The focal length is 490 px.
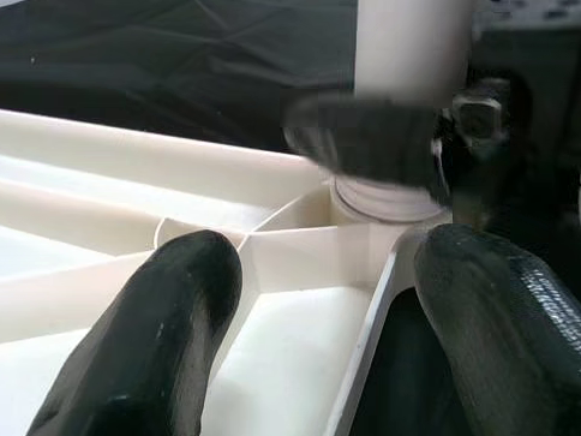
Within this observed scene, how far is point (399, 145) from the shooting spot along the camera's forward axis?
0.133 metres

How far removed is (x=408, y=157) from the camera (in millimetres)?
131

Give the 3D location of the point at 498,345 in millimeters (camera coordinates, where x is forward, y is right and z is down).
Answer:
(67, 29, 17)

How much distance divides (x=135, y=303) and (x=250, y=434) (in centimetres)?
8.2

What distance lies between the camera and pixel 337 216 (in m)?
0.183

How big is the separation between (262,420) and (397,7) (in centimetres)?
11.7

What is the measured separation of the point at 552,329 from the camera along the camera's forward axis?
0.062 m

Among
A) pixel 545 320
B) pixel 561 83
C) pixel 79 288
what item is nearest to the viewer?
pixel 545 320

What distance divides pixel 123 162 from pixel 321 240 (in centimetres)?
11.5

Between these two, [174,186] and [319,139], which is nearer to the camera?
[319,139]

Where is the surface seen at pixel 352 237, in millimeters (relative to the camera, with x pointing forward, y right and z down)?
(169, 21, 7)

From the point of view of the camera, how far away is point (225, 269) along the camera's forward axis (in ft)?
0.301

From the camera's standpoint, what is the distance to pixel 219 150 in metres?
0.216

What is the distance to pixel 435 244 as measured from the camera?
0.301 feet

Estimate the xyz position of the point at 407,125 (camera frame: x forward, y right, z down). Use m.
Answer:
(0.130, 0.031, -0.025)

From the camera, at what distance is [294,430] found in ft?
0.437

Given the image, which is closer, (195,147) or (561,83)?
(561,83)

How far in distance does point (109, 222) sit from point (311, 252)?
9.2cm

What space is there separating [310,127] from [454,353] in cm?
8.5

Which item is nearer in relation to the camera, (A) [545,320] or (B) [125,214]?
(A) [545,320]

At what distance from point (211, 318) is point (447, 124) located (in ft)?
0.272

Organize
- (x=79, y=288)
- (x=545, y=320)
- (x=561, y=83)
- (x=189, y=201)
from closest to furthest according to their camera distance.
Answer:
(x=545, y=320), (x=561, y=83), (x=79, y=288), (x=189, y=201)

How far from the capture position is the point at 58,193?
210mm
